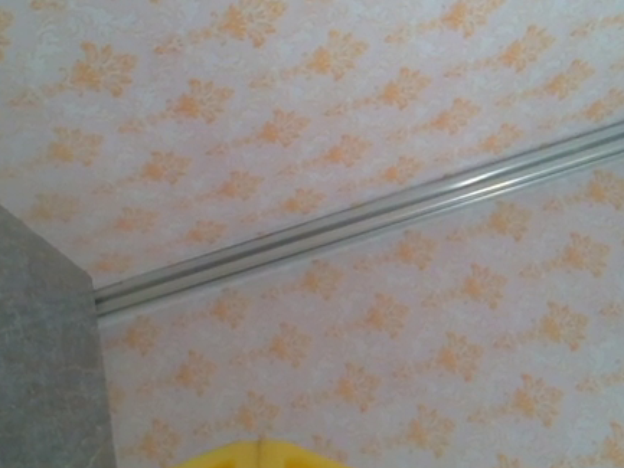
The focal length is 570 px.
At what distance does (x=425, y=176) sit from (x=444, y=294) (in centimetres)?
14.8

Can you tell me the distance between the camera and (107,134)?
0.501 metres

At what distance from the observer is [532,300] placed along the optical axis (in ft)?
2.272

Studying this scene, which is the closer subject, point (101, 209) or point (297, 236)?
point (101, 209)

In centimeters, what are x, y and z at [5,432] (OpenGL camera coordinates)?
(-24.3, -15.7, -41.7)

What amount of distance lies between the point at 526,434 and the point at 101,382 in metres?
0.476

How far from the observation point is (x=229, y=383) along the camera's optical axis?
0.683 metres

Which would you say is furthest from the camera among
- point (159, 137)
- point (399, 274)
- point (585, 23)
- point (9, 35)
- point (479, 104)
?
point (399, 274)

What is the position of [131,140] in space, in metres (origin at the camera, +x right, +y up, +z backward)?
(-0.168, 0.087, -0.517)

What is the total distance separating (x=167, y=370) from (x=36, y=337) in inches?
8.50

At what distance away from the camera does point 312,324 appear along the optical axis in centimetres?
70.6

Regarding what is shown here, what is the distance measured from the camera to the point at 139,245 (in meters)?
0.676

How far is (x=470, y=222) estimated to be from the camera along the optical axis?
2.440 feet

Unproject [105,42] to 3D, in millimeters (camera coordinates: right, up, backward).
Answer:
(-156, 145, -420)

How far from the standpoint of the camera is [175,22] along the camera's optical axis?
0.426 metres

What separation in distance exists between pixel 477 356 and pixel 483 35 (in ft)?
1.143

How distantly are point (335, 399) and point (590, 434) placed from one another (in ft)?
0.889

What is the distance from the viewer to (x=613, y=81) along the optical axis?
0.667 m

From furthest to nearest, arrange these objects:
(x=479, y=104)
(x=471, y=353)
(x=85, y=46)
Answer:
(x=471, y=353), (x=479, y=104), (x=85, y=46)

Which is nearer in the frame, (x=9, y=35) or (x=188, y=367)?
(x=9, y=35)

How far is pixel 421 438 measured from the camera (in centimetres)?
63.6

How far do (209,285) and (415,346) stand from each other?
27.0 cm
